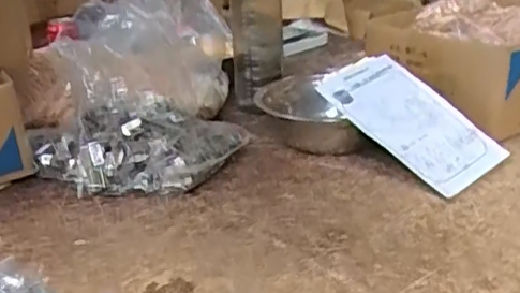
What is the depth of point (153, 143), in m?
0.777
